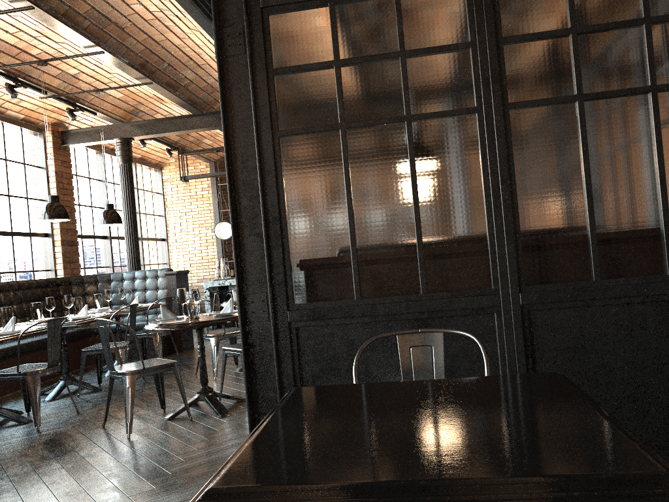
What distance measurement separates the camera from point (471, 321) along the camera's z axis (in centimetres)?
267

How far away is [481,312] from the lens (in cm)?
265

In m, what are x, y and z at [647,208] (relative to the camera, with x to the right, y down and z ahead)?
(1.39, -0.19, 2.57)

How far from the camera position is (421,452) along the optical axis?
44.3 inches

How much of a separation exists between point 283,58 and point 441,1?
2.58ft

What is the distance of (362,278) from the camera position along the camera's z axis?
2746 mm

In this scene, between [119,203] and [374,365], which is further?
[119,203]

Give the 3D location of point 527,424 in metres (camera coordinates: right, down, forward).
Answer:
(0.41, 0.37, 1.24)

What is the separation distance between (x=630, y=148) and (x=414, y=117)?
96 cm

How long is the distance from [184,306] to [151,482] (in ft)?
17.5

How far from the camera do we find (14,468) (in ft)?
12.0

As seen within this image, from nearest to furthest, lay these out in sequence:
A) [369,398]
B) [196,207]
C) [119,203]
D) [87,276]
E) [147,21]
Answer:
1. [369,398]
2. [147,21]
3. [87,276]
4. [119,203]
5. [196,207]

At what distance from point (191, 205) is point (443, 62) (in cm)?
1092

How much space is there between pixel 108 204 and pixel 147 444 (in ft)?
12.9

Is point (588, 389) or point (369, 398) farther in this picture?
point (588, 389)

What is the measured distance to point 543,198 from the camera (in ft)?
8.63

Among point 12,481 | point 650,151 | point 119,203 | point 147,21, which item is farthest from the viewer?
point 119,203

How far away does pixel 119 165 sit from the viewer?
29.2ft

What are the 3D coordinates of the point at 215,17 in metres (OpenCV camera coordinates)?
(-0.58, -1.14, 2.82)

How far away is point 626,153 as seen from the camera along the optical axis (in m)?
2.58

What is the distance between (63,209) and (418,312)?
461cm

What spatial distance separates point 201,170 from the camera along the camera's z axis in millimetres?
12896
